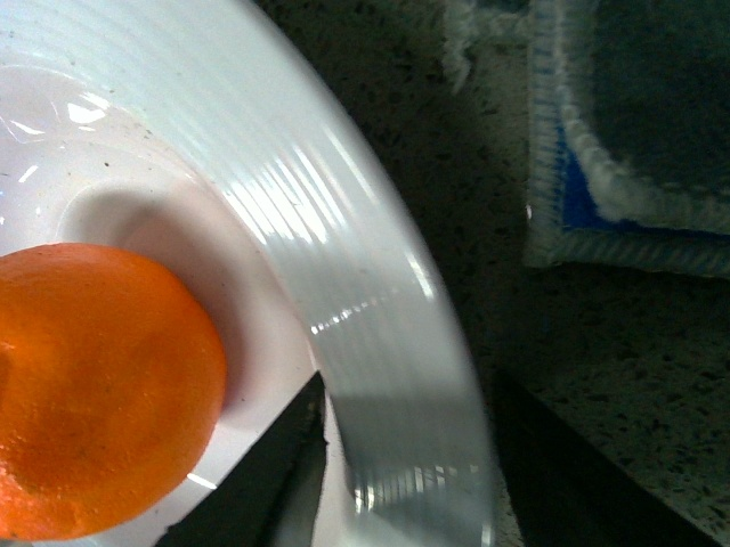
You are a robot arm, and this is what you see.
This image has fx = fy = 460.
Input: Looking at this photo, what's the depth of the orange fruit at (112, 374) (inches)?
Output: 3.8
